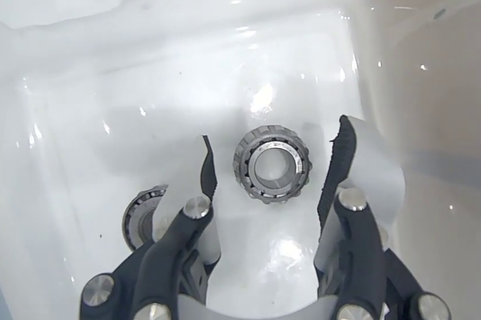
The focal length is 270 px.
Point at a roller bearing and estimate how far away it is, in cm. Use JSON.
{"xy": [270, 167], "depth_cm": 13.4}
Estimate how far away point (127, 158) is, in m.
0.136
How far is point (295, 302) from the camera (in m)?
0.151
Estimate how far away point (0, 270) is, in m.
0.135
